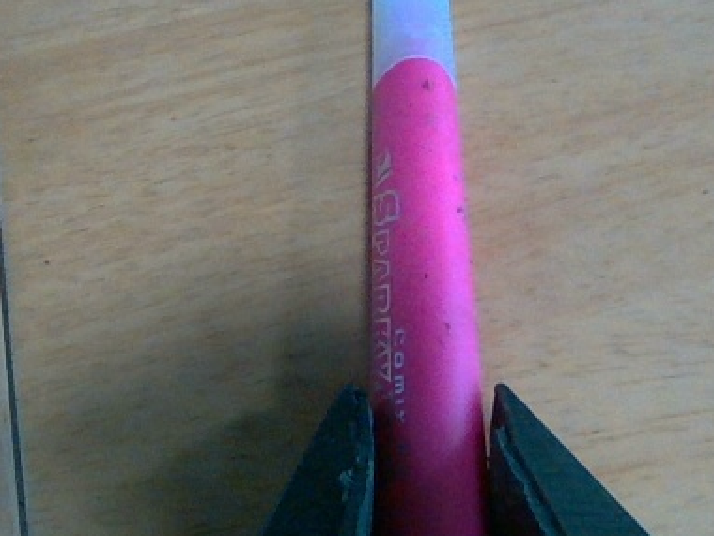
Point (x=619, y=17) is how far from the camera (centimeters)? 16.6 centimeters
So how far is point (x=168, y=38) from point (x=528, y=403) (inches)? 4.3 inches
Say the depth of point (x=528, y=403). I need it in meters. 0.115 meters
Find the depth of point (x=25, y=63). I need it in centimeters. 15.9 centimeters
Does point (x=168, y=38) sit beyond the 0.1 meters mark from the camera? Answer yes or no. yes
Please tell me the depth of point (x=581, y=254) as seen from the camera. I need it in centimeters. 13.0 centimeters
